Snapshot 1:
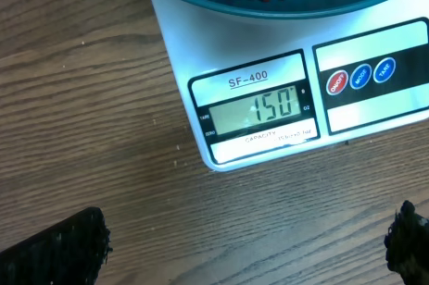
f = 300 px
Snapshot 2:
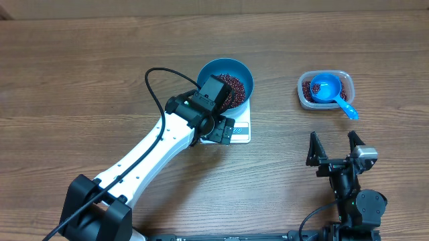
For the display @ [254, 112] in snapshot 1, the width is 0.7 inches.
